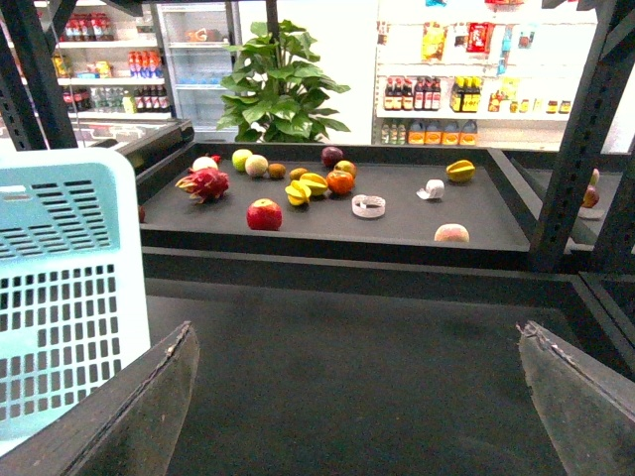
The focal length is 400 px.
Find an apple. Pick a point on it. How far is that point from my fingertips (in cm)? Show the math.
Where the fingertips would meet: at (349, 331), depth ≈ 10.0 cm
Apple: at (265, 213), depth ≈ 103.8 cm
Ahead = object depth - fingertip depth = 103.8 - 10.0 = 93.8 cm
Right of the fingertips ≈ -14.6 cm
Down from the fingertips ≈ -9.9 cm
Straight-line distance = sqrt(ahead^2 + right^2 + down^2) = sqrt(93.8^2 + (-14.6)^2 + (-9.9)^2) = 95.4 cm
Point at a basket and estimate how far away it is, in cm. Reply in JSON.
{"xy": [69, 289], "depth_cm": 46.1}
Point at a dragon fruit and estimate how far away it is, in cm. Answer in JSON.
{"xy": [203, 183], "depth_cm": 120.8}
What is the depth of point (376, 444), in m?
0.541
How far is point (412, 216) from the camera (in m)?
1.124
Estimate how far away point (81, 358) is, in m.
0.458
